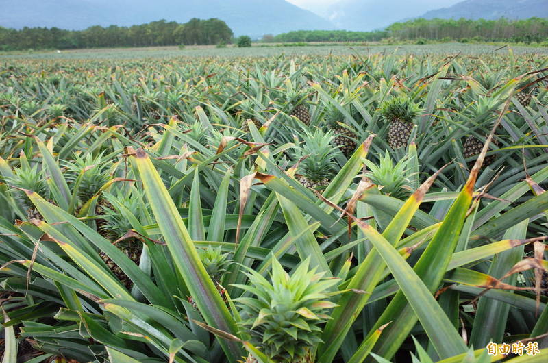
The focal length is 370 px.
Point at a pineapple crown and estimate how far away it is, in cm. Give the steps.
Pixel: (285, 311)
Edge pixels: (266, 353), (308, 259)
Size in pixels = sqrt((308 - 266)^2 + (353 - 259)^2) = 103 px
Physical size ≈ 16.0 cm
Distance = focal length * physical size / size in pixels = 370 * 16.0 / 103 = 57.5 cm
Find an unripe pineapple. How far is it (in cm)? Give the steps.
Pixel: (119, 229)
Edge pixels: (119, 195), (128, 289)
Size in pixels = sqrt((128 - 119)^2 + (289 - 195)^2) = 94 px
Physical size ≈ 25.0 cm
Distance = focal length * physical size / size in pixels = 370 * 25.0 / 94 = 98.4 cm
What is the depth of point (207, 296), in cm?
70.5
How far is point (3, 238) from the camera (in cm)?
107.1
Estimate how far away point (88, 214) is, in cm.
107.2
